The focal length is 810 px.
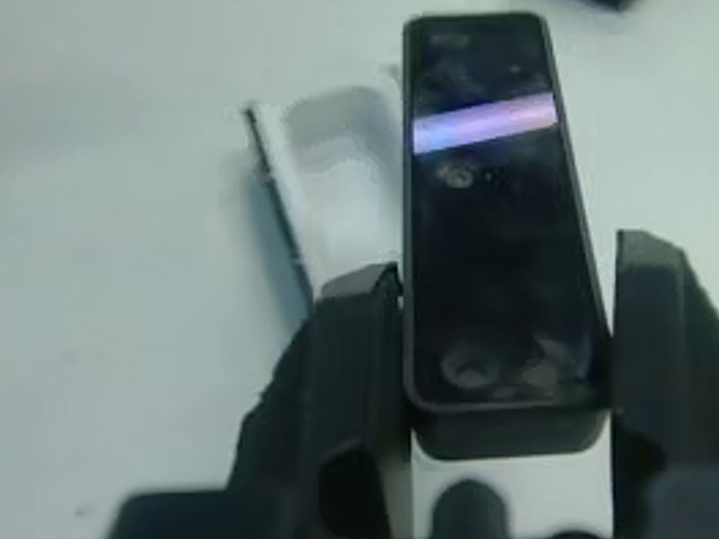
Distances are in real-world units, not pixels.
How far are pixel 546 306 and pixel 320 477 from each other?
0.143 feet

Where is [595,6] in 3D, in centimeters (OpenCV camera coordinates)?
(8.7, -9.8, 29.4)

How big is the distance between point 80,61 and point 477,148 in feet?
0.698

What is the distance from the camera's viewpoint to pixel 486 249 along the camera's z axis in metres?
0.116

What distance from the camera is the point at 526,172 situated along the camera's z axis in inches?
4.86

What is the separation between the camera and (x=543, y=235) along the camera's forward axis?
0.116m

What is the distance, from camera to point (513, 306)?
4.32 inches

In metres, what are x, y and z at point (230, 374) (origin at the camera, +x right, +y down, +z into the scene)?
(-0.033, 0.027, 0.216)

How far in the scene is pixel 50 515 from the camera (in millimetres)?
199

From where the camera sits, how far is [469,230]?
0.389 feet

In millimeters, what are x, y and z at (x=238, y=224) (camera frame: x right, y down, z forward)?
(-35, -13, 247)

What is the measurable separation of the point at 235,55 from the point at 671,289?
229 millimetres

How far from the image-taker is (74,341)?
22.9 cm

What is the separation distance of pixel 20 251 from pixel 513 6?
0.606 feet

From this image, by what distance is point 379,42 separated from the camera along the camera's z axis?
0.292m

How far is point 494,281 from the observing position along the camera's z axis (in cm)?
11.3
